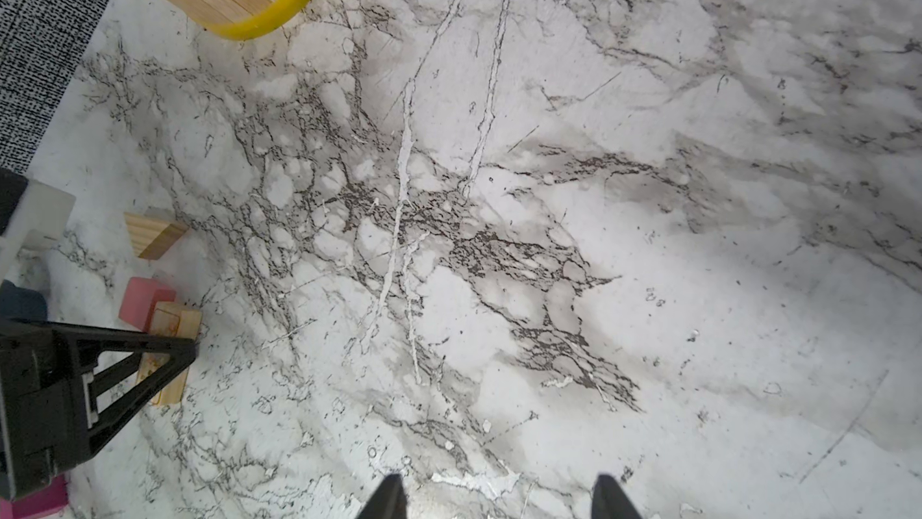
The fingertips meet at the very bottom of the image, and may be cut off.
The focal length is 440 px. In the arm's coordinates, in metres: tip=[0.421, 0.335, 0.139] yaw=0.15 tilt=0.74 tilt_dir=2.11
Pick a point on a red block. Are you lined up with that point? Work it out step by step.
Red block: pixel (145, 290)
Going straight down, the gripper lands at: (582, 418)
Error right in the picture: about -0.301 m
Error up in the picture: about 0.070 m
Picture right, in the arm's axes = (cos(yaw), sin(yaw)) = (cos(0.15), sin(0.15)) = (0.989, 0.149)
Picture up, in the arm's axes = (-sin(yaw), cos(yaw)) = (-0.149, 0.989)
Move = error right * picture right + error up * picture up = -0.301 * (0.989, 0.149) + 0.070 * (-0.149, 0.989) = (-0.308, 0.024) m
Goal = tip + move = (0.421, 0.335) + (-0.308, 0.024) = (0.113, 0.359) m
Distance to move = sqrt((-0.308)^2 + 0.024^2) = 0.309 m
Lined up (within 0.02 m)? 0.309 >= 0.02, so no
